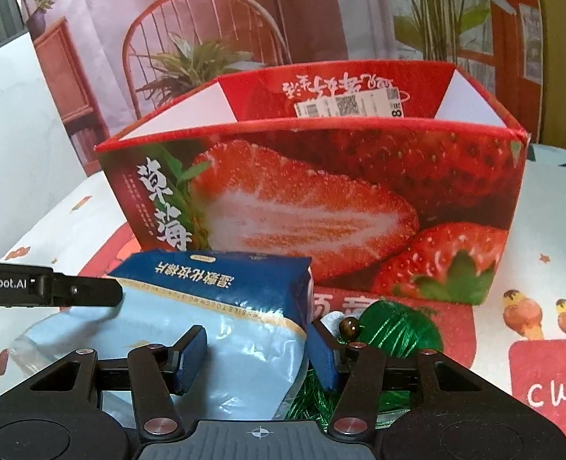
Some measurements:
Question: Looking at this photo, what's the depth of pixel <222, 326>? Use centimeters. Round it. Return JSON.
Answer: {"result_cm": 15}

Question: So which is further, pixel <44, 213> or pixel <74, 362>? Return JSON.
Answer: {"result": "pixel <44, 213>"}

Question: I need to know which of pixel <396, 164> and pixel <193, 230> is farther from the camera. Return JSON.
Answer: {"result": "pixel <193, 230>"}

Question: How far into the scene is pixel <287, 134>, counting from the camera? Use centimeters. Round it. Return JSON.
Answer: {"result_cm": 17}

